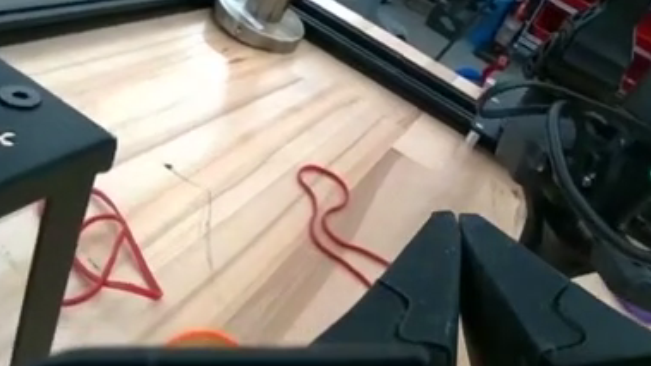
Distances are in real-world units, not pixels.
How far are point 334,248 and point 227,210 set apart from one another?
72 mm

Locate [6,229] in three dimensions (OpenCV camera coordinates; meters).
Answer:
(-0.152, 0.021, 0.294)

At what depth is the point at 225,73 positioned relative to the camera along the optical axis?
0.504 meters

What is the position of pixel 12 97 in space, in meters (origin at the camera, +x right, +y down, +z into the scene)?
(-0.079, -0.023, 0.154)

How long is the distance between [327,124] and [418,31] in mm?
2677

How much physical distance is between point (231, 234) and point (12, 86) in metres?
0.200

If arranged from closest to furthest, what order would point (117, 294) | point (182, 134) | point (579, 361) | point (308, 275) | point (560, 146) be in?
1. point (579, 361)
2. point (117, 294)
3. point (560, 146)
4. point (308, 275)
5. point (182, 134)

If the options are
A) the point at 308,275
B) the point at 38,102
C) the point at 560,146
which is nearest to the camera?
the point at 38,102

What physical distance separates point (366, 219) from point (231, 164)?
10.4 cm

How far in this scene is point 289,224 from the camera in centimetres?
37.5

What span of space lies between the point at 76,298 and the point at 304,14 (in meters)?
0.457

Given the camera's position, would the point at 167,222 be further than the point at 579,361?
Yes

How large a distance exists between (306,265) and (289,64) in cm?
27.7

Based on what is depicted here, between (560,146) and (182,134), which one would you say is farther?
(182,134)

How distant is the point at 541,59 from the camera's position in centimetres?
52.1

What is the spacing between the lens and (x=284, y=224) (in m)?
0.373

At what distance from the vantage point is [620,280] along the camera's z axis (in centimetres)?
29.0

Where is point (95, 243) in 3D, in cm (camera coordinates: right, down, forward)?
(-11.6, 3.0, 30.8)

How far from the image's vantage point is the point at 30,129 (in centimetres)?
14.9

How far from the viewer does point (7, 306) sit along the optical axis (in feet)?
0.866

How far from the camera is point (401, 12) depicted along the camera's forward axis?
304.4cm

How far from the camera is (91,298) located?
0.926ft
